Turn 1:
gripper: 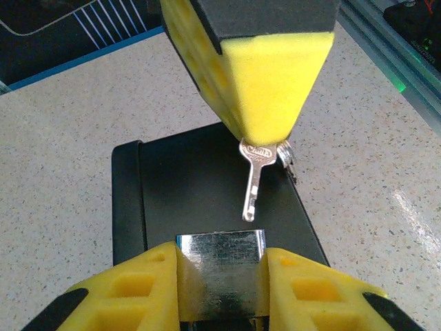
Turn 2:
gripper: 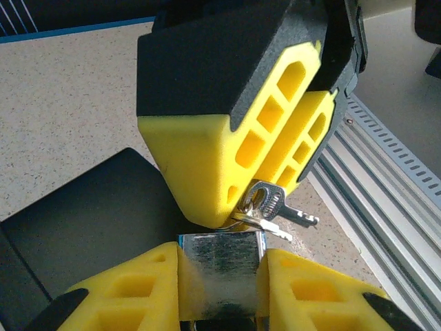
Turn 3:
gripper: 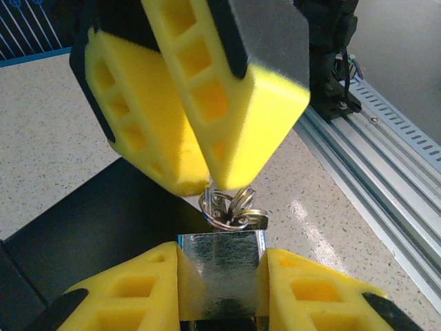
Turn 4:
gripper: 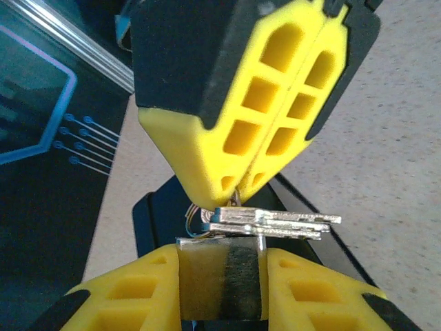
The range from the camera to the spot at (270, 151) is 3.3 inches.
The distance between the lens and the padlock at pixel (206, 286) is 3.2 inches.
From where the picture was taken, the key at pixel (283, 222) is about 3.3 inches away.
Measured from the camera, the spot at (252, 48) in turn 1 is 2.9 inches away.
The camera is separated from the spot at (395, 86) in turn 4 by 11.2 inches.
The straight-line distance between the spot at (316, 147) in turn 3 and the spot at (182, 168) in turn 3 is 13.1 inches.
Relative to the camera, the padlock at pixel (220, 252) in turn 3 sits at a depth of 3.3 inches.
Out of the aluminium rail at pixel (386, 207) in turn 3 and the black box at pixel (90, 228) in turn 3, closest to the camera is the black box.
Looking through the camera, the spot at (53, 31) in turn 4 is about 23.9 inches away.
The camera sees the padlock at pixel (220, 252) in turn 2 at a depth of 3.3 inches.
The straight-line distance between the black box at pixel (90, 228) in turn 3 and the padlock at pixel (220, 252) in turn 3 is 2.7 inches.
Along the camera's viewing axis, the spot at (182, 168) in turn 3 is 3.8 inches out.
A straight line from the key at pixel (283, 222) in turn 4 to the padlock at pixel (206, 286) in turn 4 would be 1.2 inches long.
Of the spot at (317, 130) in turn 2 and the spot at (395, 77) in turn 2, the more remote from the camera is the spot at (395, 77) in turn 2.
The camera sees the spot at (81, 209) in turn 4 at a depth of 21.6 inches.
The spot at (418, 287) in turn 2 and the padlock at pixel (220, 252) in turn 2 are 12.1 inches apart.
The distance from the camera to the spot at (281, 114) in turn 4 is 2.8 inches.
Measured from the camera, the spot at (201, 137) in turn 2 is 2.6 inches away.
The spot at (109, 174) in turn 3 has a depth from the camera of 5.4 inches.
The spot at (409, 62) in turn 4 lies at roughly 11.3 inches from the camera.
